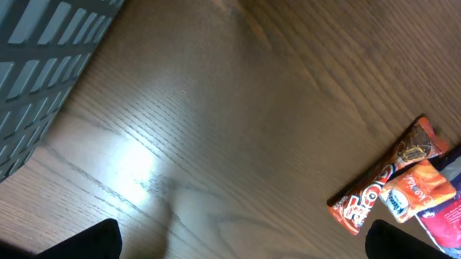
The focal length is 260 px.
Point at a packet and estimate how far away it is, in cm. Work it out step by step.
Pixel: (420, 146)
Endpoints: (338, 221), (433, 132)
Apparent size = sqrt((433 - 338)^2 + (221 - 132)^2) = 130 px
Actual size ≈ 17.0 cm
Depth = focal length * actual size / apparent size = 260 * 17.0 / 130 = 34.0 cm
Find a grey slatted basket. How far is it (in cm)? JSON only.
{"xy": [45, 32], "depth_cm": 13.6}
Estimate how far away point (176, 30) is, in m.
0.276
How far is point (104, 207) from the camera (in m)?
0.326
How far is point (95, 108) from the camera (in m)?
0.289
